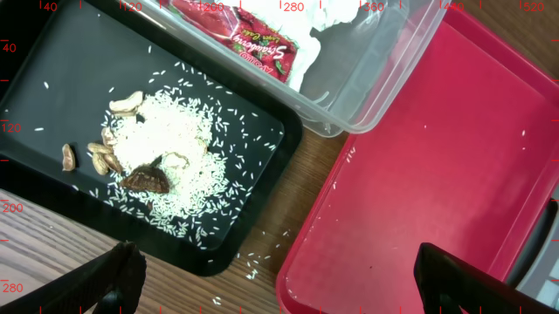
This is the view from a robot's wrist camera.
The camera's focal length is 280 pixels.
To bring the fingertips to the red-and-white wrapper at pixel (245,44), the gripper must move 3.5 centimetres left, 5.1 centimetres up and 22.5 centimetres forward.
